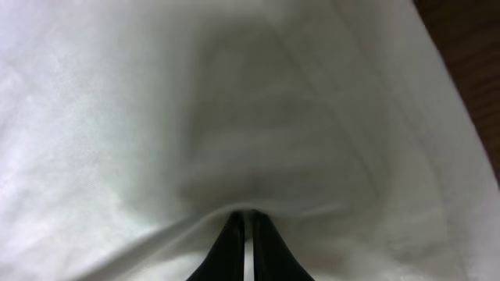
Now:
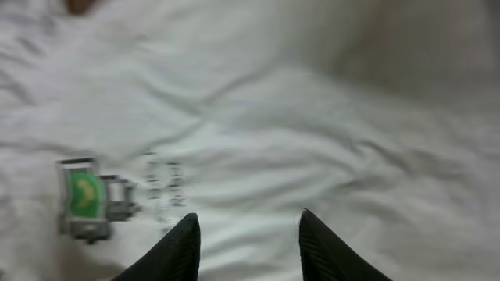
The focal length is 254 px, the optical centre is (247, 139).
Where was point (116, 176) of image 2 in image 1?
out of view
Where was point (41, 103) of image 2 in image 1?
out of view
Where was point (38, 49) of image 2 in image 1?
out of view
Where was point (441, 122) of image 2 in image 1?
out of view
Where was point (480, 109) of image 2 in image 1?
out of view
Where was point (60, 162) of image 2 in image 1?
out of view
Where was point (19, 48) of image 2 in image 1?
out of view
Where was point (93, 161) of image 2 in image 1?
out of view
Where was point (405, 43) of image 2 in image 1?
out of view
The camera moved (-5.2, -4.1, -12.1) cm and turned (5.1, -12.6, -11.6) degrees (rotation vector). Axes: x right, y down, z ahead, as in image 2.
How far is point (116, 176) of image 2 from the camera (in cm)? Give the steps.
In image 1: out of view, so can't triangulate
Depth ≈ 30.1 cm
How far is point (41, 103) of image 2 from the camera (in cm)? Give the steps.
In image 1: out of view, so can't triangulate
Depth ≈ 35.2 cm
